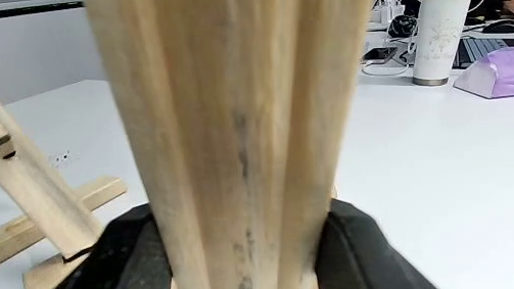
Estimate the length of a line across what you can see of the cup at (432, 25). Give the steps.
Real span ≈ 7.3 cm
Opposite edges: (418, 21), (460, 34)
Span in the image = √((460 - 418)² + (34 - 21)²) = 44 px
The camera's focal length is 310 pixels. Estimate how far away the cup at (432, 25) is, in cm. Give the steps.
Distance from the camera = focal length · real span / span in the image = 310 · 7.3 / 44 = 51.4 cm
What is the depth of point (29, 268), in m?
0.27
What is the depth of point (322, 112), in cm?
5.9
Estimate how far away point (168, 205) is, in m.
0.07
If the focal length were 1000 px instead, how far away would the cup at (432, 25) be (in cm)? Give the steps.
Distance from the camera = focal length · real span / span in the image = 1000 · 7.3 / 44 = 165.9 cm
